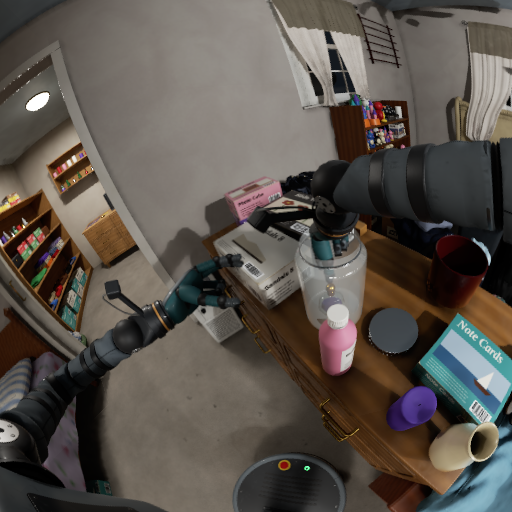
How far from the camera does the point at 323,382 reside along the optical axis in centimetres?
38.0

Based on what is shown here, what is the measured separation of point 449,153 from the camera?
8.8 centimetres

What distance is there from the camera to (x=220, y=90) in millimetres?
987

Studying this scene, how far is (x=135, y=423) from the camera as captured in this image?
98.9 centimetres

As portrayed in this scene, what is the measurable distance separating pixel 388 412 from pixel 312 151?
1.62 meters

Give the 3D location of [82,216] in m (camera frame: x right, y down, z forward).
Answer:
(-2.823, -0.643, 2.727)

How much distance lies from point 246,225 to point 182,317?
448 mm

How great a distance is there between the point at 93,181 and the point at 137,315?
11.559 ft

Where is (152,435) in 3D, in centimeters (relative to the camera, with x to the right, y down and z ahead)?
(-63.9, 110.8, 91.6)

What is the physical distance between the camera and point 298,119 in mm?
1304

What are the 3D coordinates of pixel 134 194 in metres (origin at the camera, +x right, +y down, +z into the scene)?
(-0.658, -0.333, 1.024)

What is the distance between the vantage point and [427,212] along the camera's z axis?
0.12 meters

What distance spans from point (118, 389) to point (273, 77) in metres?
2.48

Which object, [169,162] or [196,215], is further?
[196,215]

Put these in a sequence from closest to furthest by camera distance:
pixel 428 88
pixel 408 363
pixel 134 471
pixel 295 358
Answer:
pixel 408 363 < pixel 295 358 < pixel 134 471 < pixel 428 88

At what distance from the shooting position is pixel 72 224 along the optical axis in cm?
267.1

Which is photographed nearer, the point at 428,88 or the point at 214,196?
the point at 214,196

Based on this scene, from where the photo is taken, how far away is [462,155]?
0.259 feet

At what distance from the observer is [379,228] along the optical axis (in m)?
1.80

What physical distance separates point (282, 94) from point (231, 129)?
45.7cm

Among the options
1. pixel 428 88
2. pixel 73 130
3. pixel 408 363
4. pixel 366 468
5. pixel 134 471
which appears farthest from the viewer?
pixel 73 130

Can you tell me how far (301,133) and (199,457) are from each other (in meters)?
2.13

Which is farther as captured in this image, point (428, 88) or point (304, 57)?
point (428, 88)
